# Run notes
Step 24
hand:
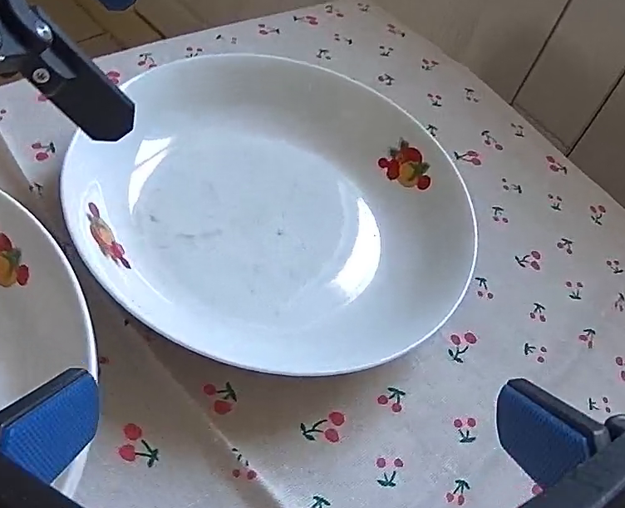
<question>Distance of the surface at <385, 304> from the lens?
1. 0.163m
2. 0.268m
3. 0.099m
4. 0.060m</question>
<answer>2.</answer>
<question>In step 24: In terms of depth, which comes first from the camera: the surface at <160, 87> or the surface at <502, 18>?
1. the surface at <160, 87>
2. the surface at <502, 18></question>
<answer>1.</answer>
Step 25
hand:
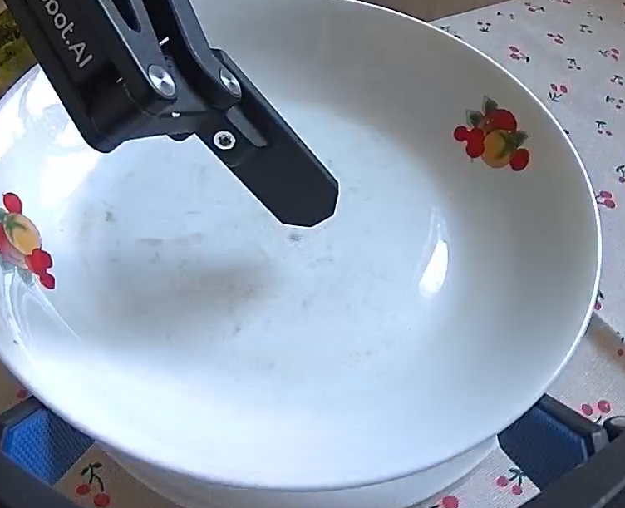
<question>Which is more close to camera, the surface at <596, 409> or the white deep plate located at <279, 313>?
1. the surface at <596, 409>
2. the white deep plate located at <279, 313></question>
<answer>2.</answer>
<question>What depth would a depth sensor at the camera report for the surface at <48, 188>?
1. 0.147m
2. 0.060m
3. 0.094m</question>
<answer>1.</answer>
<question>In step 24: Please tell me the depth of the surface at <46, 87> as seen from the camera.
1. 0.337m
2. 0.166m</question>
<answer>2.</answer>
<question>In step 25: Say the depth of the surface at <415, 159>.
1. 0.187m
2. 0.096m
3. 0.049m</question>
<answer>1.</answer>
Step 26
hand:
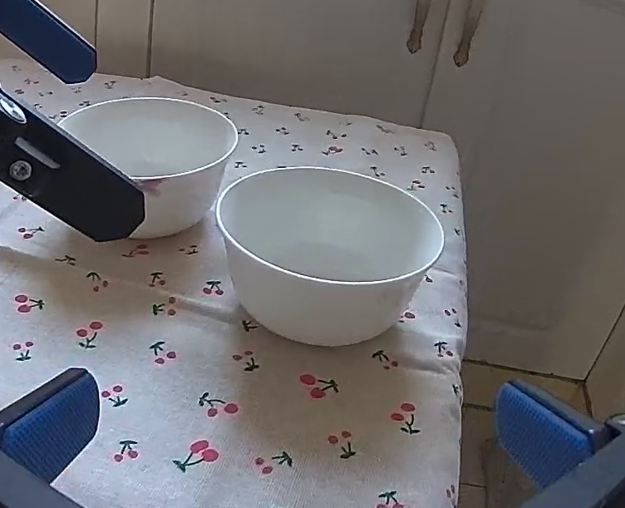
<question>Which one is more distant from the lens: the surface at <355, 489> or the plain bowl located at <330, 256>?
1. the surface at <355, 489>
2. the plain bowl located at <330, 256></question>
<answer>2.</answer>
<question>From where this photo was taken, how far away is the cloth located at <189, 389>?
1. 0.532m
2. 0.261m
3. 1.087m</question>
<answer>2.</answer>
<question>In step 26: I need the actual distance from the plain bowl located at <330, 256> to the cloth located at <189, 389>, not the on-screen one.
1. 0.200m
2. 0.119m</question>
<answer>2.</answer>
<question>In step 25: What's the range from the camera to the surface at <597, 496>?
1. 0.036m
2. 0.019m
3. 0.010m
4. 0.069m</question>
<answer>4.</answer>
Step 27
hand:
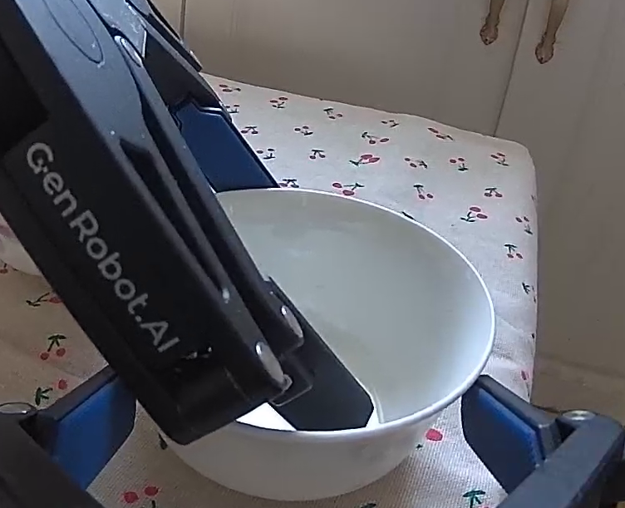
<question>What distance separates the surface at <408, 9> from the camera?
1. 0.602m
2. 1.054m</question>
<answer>1.</answer>
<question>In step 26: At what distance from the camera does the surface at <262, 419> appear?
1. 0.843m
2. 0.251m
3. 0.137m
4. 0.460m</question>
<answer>2.</answer>
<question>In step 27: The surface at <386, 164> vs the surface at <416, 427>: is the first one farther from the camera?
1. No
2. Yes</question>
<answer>2.</answer>
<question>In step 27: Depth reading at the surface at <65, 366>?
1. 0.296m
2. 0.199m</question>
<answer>2.</answer>
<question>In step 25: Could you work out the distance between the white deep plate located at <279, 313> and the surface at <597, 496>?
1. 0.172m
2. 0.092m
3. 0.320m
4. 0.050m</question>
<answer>2.</answer>
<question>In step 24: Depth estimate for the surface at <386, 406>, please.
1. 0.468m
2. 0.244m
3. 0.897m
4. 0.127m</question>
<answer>2.</answer>
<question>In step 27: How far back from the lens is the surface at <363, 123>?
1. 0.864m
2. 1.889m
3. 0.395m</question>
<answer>3.</answer>
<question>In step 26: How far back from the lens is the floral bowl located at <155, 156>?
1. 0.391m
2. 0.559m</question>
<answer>1.</answer>
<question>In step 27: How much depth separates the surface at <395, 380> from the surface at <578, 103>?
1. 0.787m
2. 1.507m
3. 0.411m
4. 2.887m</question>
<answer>3.</answer>
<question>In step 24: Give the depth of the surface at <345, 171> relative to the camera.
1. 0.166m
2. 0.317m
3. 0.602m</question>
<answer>2.</answer>
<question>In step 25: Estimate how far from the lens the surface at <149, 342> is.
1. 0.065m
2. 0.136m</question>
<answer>2.</answer>
